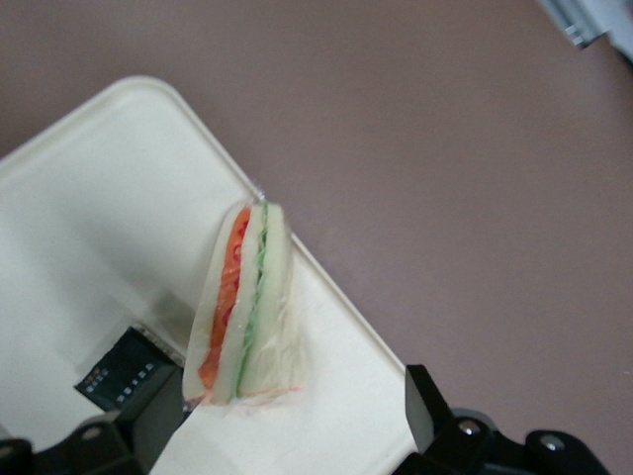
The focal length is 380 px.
1. Tell which is farther away: the tray near 88,199 or point 598,433.
Point 598,433.
2. Which lies at the greater depth: the small black box near 124,371 or point 323,367?
Point 323,367.
3. What's the camera's distance to point 393,442? No need to be exact.
0.32 meters.
4. What's the as-the-crow-flies distance from the sandwich near 242,311 to the tray near 88,199? No need to be exact.
0.15 meters.
5. what is distance of the sandwich near 242,311 to the camera
No need to be exact.
0.27 meters.
6. Farther one, point 145,212 or point 514,16?
Point 514,16.
7. Find the real distance, not the image one, between the small black box near 124,371 and point 323,367. No need to be exact.
0.15 meters.
8. Checking: how far is point 105,101 from my camera right now? No need to be exact.
0.30 meters.
